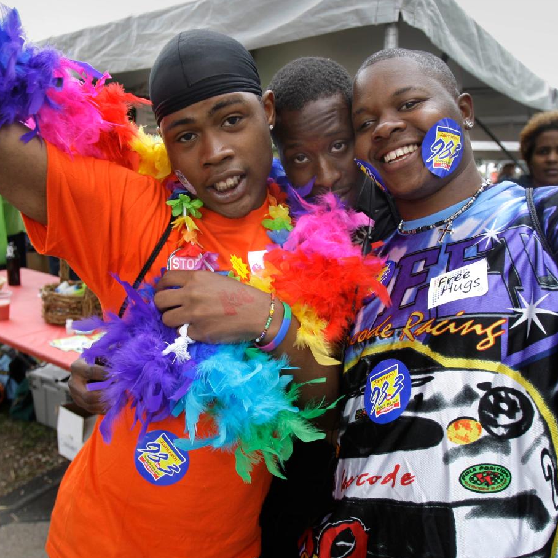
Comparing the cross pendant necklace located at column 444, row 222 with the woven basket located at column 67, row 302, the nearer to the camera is the cross pendant necklace.
